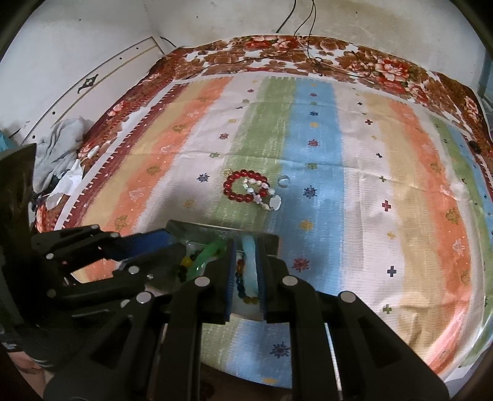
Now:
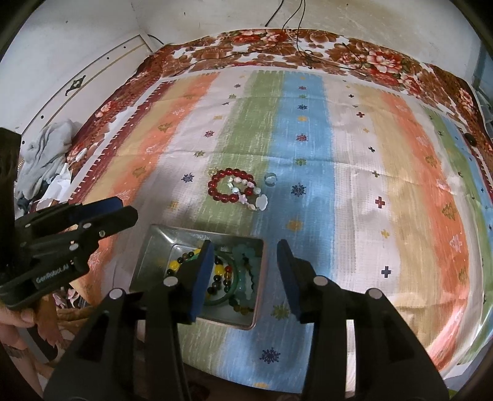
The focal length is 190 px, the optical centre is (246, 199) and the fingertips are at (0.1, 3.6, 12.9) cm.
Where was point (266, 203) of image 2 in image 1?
[279, 203]
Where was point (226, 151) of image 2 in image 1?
[241, 154]
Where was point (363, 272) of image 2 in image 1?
[370, 271]
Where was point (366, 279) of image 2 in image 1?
[373, 278]
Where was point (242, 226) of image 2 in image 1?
[256, 225]
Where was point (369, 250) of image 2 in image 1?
[376, 251]
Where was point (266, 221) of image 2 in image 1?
[280, 220]
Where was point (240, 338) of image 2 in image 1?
[251, 332]
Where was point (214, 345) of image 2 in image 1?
[226, 340]
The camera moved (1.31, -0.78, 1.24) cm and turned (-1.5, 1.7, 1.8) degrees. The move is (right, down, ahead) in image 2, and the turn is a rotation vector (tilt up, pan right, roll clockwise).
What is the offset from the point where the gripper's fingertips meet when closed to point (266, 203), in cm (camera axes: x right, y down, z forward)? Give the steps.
Same point in image 1: (279, 203)
Lens distortion: small
Corrected for the turn = (279, 203) rotated by (1.5, -1.7, -1.8) degrees = (273, 197)
Parallax in x = 273 - 266 = 7 px, too small to triangulate
Depth by eye: about 27.7 cm
Right of the camera = (x - centre x) * depth / focal length = (266 - 246) * 27.7 / 190 = 2.9 cm
Down from the camera = (y - centre y) * depth / focal length = (203 - 199) * 27.7 / 190 = 0.6 cm
From the fingertips = (right, down, depth) - fingertips = (2.9, 0.6, 27.7) - (0.1, 3.6, 12.9) = (2.8, -3.0, 14.8) cm
Is that point where the fingertips would close? no
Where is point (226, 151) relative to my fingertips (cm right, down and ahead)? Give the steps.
Same point in image 1: (241, 154)
Lens distortion: small
Corrected for the turn = (241, 154) rotated by (1.5, -1.7, -1.8) degrees = (234, 149)
Parallax in x = 234 - 226 = 8 px, too small to triangulate
Depth by eye: about 34.6 cm
Right of the camera: about -3.7 cm
Down from the camera: about -8.9 cm
From the fingertips = (right, down, depth) - fingertips = (-3.7, -8.9, 34.6) - (0.1, 3.6, 12.9) = (-3.8, -12.5, 21.7) cm
Is that point where the fingertips would close? no
